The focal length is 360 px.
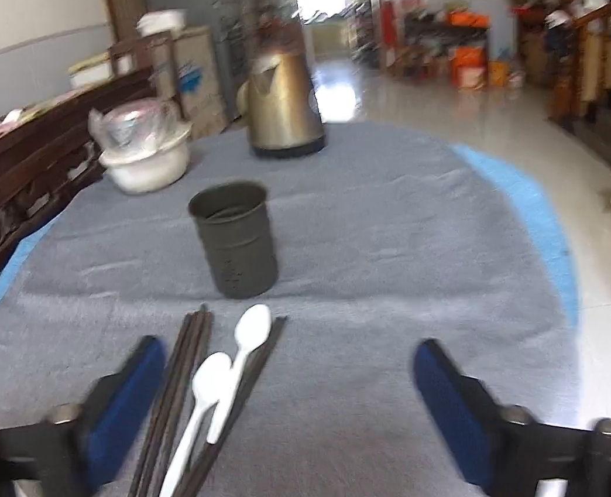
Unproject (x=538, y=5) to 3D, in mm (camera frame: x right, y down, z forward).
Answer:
(3099, -3107, 3130)

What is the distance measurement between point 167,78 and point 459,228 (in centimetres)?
159.9

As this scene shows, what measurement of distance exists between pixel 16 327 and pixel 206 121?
2.273 meters

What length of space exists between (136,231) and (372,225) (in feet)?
1.142

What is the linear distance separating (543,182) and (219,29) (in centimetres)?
255.3

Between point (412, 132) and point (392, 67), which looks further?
point (392, 67)

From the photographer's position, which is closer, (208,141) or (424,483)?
(424,483)

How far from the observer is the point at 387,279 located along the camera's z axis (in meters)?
0.374

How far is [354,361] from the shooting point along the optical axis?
29.7 centimetres

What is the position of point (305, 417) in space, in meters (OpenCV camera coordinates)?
(0.001, 0.131, 0.259)

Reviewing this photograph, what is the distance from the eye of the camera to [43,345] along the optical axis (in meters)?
0.327

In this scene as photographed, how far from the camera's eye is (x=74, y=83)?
5.028 ft

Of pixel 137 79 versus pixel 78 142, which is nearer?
pixel 78 142

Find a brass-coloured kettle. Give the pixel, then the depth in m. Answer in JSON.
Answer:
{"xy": [284, 109], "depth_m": 0.607}

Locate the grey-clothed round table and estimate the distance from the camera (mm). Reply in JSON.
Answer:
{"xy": [369, 296], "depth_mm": 357}

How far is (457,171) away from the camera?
546mm

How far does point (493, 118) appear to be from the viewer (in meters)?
2.536

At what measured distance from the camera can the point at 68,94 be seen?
0.715m

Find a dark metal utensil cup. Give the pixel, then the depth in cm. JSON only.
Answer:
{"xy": [237, 237], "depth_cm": 33.0}

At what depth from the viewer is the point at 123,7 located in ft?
6.657
